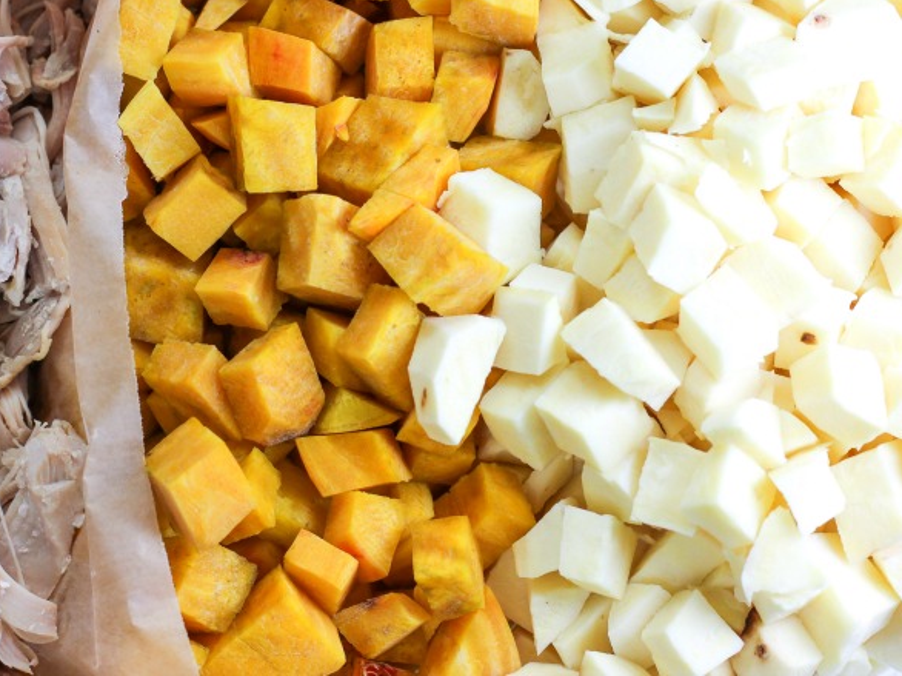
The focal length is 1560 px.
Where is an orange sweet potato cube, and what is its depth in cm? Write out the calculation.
Position in the image: (437, 264)
Endpoints: (384, 231), (491, 296)
Apparent size = sqrt((491 - 384)^2 + (296 - 231)^2) = 125 px
True size ≈ 2.4 cm
Depth = focal length * true size / apparent size = 1560 * 2.4 / 125 = 30.0 cm
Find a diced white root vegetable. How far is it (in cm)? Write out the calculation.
Position in the image: (451, 371)
Endpoints: (433, 439), (467, 316)
Apparent size = sqrt((467 - 433)^2 + (439 - 316)^2) = 128 px
True size ≈ 2.4 cm
Depth = focal length * true size / apparent size = 1560 * 2.4 / 128 = 29.2 cm
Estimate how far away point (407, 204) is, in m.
0.30
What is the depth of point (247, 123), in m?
0.30
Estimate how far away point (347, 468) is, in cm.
30.4
